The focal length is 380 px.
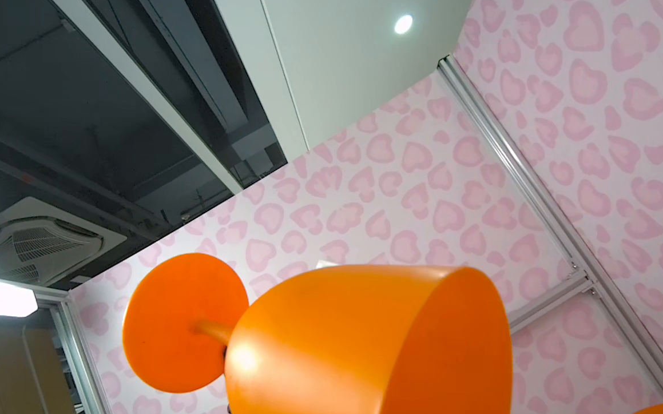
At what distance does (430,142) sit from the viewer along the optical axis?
915 mm

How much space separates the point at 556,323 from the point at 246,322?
83.9 cm

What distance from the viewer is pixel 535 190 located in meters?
0.831

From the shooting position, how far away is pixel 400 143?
92.3 centimetres

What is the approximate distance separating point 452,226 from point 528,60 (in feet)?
1.086

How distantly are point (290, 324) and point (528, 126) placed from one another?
2.705ft

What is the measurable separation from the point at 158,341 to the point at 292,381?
12.4 cm

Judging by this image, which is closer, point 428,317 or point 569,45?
point 428,317

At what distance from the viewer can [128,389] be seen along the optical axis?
80.3cm

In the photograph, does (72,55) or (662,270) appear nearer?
(662,270)

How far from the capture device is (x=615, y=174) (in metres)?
0.649

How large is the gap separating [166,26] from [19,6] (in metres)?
0.730

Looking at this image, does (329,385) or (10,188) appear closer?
(329,385)

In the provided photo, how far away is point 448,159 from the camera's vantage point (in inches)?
35.38

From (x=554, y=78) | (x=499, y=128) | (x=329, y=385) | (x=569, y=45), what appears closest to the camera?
(x=329, y=385)

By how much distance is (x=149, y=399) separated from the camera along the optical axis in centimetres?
79.4

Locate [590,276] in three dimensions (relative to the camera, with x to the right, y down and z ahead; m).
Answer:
(0.529, 0.135, 0.770)

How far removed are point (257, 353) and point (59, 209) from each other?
109.95 inches

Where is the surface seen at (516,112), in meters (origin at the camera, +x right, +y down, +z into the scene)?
(0.384, -0.178, 0.814)

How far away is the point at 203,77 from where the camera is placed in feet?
8.895

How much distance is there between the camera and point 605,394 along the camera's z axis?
73.2cm

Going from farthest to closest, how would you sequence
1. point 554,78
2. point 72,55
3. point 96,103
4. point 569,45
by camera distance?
1. point 96,103
2. point 72,55
3. point 554,78
4. point 569,45

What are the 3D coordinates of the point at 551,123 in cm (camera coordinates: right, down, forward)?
(41.7, -14.4, 74.1)
